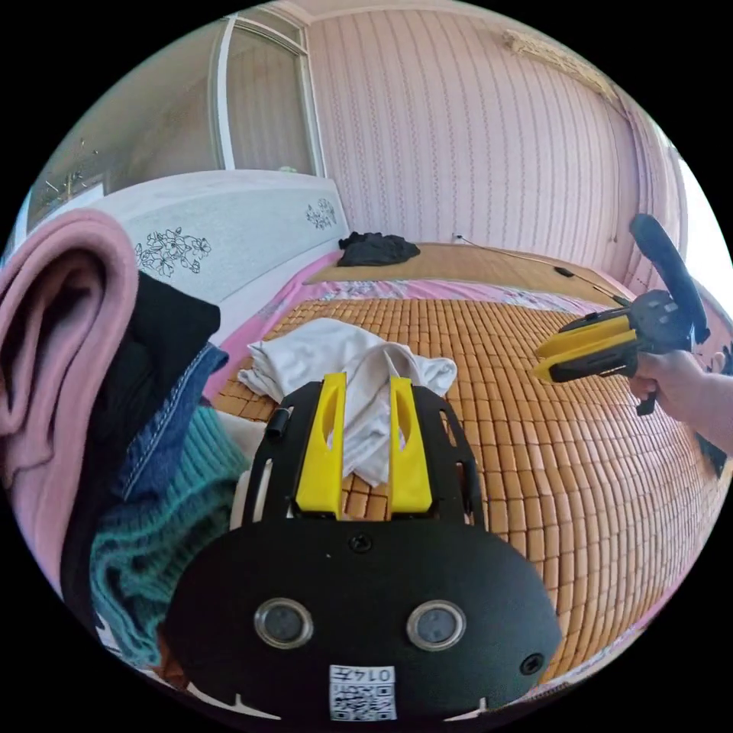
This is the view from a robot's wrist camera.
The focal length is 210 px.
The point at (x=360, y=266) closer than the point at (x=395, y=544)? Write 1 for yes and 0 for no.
0
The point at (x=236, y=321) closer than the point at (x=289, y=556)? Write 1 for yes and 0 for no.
0
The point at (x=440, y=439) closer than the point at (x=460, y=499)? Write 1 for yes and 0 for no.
0
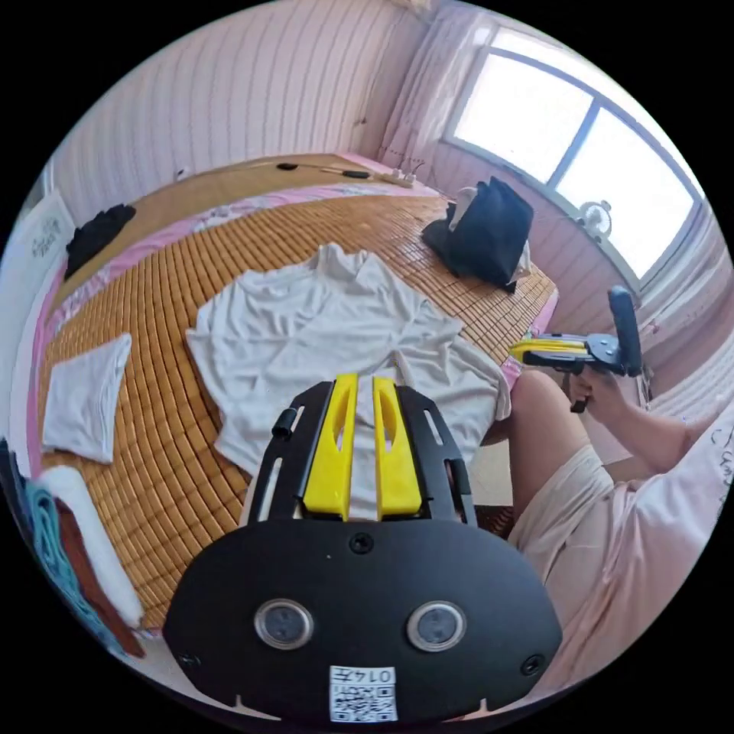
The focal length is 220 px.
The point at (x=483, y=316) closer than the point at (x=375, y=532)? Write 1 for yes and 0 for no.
0
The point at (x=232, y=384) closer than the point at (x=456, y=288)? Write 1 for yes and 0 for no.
1
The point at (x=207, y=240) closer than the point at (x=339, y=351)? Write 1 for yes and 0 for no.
0
